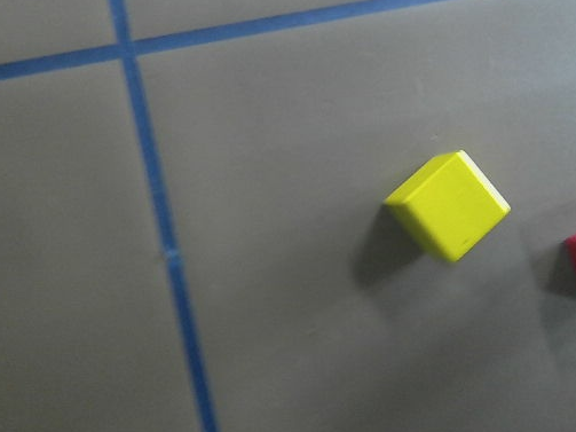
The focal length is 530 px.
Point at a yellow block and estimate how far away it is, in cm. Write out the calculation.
Pixel: (447, 205)
Endpoints: (413, 237), (483, 175)
Span in the image = sqrt((483 - 413)^2 + (237 - 175)^2) = 94 px
Actual span: about 5.9 cm
Distance from the camera = focal length * actual span / span in the image = 530 * 5.9 / 94 = 33.3 cm
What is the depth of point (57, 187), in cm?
32.7
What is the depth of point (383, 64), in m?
0.365
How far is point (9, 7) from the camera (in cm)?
32.5
